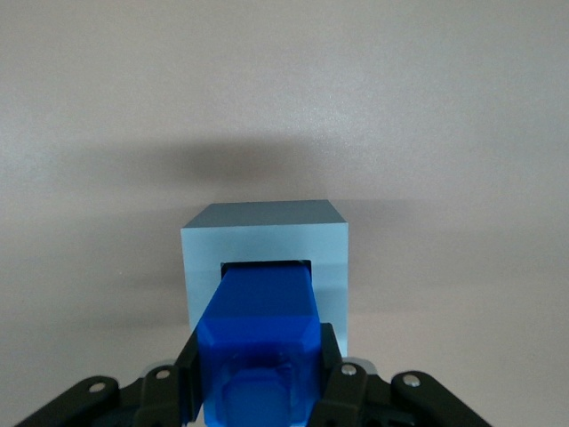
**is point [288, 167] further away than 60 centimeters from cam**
no

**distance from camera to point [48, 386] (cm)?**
Approximately 28.8 centimeters.

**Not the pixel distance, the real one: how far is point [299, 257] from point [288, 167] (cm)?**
~9.1 centimeters

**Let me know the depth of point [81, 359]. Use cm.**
Estimated at 28.4 centimeters.

